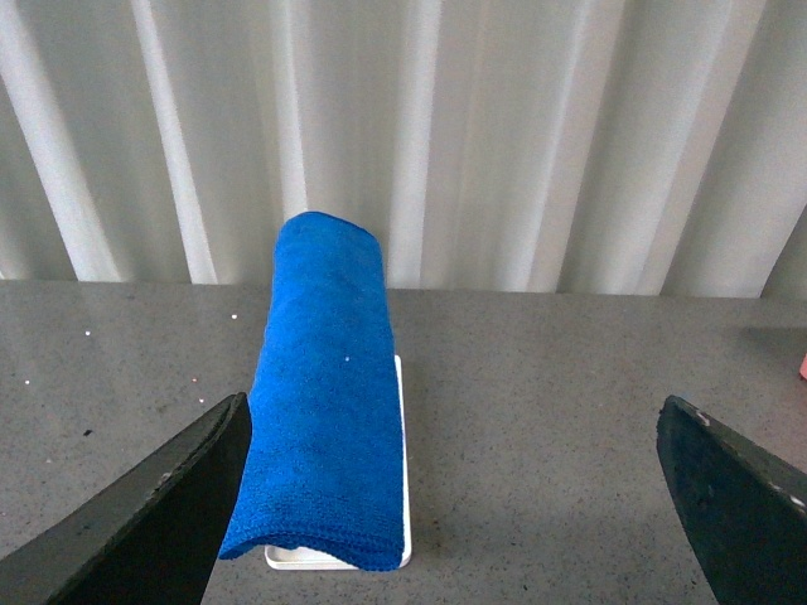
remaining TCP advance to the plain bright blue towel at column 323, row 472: 5 inches
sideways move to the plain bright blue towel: 2 inches left
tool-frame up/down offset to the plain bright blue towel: 6 inches down
